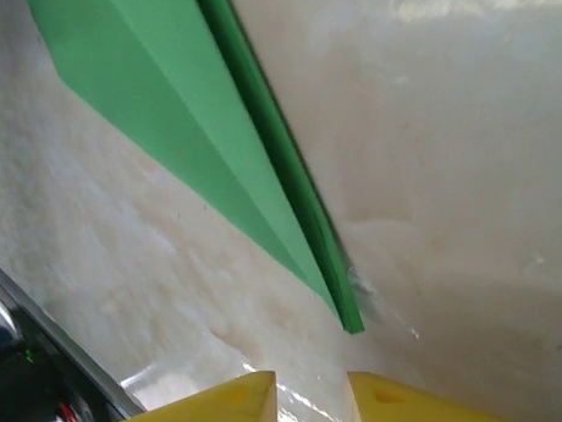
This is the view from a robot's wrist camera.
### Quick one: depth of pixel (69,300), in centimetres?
29.2 cm.

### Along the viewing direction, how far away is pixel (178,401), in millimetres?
78 mm.

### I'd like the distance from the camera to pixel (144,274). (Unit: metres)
0.179 m.

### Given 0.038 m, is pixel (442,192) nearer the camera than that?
No.

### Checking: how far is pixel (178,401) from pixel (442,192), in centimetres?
5.3 cm.

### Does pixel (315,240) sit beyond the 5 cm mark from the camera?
Yes.

